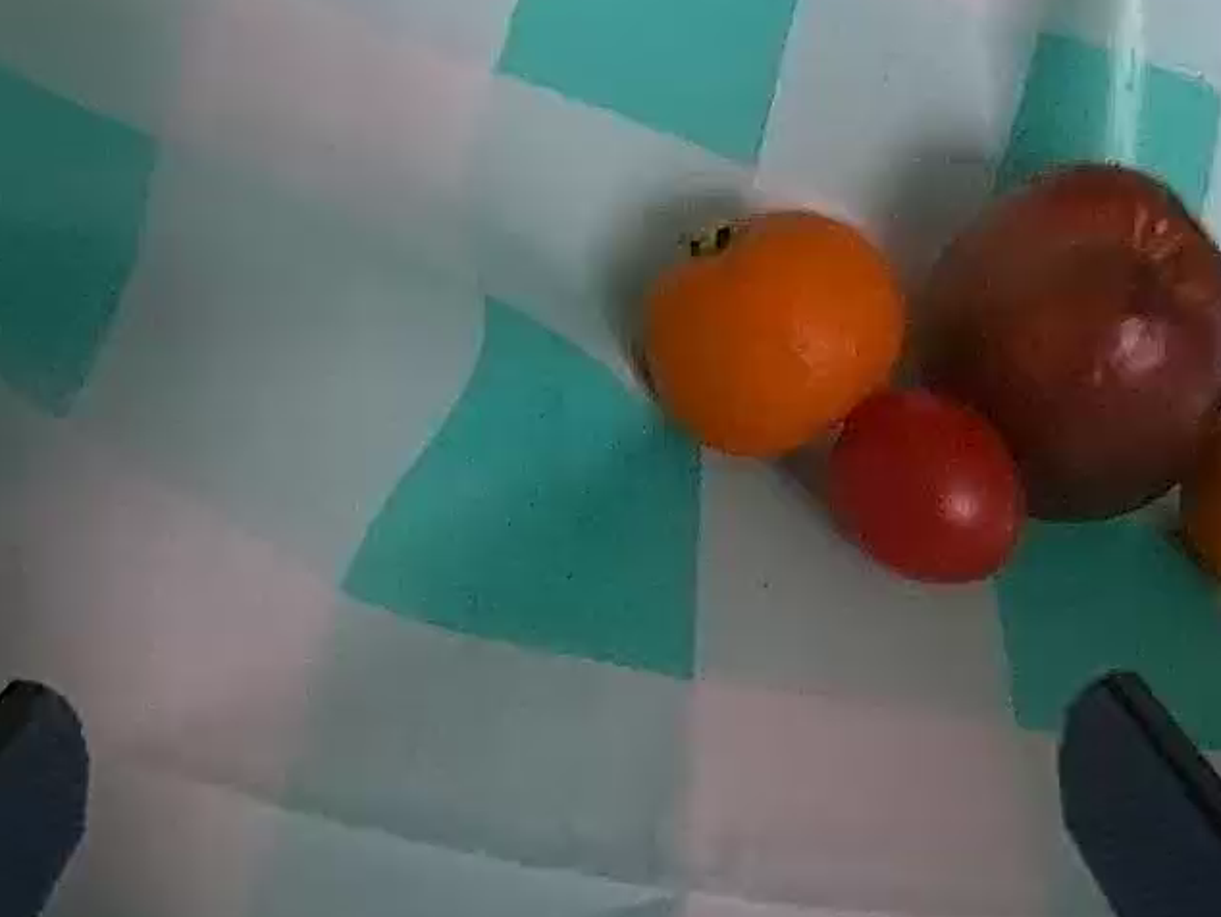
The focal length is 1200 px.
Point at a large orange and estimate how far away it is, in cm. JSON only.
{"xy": [769, 332], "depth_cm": 19.5}
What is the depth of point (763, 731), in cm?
17.4
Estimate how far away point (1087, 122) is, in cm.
24.6
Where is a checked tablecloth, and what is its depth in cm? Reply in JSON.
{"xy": [388, 170], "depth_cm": 20.2}
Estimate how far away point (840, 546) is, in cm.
20.5
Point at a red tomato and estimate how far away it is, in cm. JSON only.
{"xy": [925, 482], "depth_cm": 19.1}
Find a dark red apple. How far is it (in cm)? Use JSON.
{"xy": [1087, 336], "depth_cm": 19.4}
